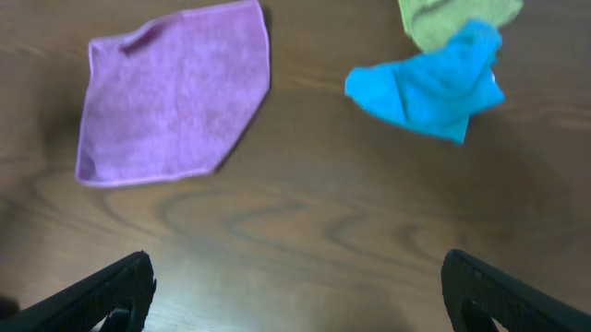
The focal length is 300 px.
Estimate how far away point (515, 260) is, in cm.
37.6
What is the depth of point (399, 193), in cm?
41.1
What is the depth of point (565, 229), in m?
0.386
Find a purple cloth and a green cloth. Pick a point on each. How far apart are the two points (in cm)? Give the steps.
Purple cloth: pixel (179, 83), depth ~ 48.4 cm
Green cloth: pixel (434, 17), depth ~ 45.5 cm
Gap in the image plane ~ 41.1 cm
Depth gap = 48.4 - 45.5 = 2.9 cm
Straight-line distance = sqrt(gap in the image plane**2 + depth gap**2) = sqrt(41.1**2 + 2.9**2) = 41.2 cm
